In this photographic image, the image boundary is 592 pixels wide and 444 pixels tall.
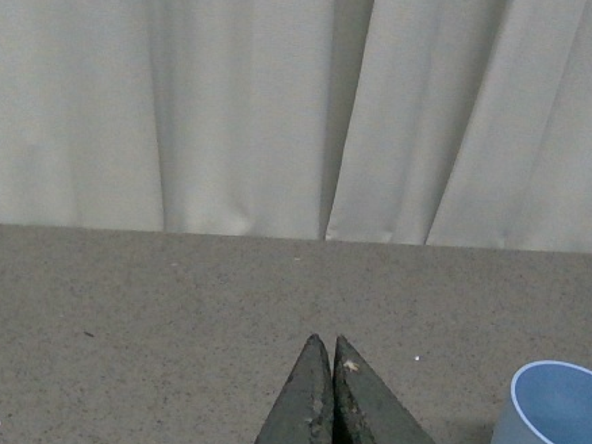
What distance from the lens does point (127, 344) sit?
18.88 inches

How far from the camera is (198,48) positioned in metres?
0.558

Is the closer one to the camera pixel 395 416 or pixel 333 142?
pixel 395 416

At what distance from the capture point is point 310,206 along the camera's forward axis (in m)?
0.647

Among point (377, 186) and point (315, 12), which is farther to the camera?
point (377, 186)

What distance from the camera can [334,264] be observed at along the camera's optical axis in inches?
24.55

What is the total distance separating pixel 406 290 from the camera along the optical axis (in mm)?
594

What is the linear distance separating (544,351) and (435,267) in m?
0.154

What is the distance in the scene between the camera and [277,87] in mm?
575

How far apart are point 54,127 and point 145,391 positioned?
0.321 meters

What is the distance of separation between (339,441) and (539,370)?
31.8 cm

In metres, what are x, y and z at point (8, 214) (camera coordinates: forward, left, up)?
(0.634, 0.346, 0.009)

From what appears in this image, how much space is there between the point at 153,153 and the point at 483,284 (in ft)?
1.314

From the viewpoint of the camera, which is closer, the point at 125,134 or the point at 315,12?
the point at 315,12

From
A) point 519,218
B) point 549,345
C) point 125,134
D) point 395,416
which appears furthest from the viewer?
point 519,218

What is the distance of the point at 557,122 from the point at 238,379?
1.472 ft

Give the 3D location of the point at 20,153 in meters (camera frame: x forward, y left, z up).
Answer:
(0.598, 0.311, 0.077)

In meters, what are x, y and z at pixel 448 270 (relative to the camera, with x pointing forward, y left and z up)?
(0.637, -0.177, -0.057)

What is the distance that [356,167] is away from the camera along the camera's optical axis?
2.034 feet

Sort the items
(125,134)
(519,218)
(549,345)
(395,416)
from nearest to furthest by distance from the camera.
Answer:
(395,416), (549,345), (125,134), (519,218)

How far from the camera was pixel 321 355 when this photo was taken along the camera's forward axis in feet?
0.296

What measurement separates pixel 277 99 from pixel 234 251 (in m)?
0.179

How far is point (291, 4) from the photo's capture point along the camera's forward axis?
0.535 meters
